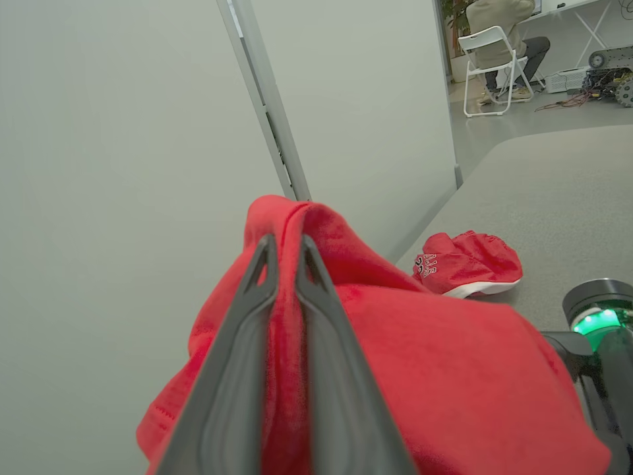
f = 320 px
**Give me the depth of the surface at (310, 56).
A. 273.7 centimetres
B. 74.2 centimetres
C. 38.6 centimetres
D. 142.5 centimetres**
B.

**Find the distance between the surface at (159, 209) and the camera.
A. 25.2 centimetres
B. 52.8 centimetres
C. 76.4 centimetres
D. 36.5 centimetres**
B.

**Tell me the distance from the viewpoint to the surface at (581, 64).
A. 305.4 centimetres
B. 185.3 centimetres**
A.

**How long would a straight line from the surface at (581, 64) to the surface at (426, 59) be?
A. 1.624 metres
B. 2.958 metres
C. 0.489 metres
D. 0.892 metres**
B.

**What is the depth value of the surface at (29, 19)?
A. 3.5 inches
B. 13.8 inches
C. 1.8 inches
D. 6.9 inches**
B.

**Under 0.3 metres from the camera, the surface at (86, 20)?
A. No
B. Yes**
A.

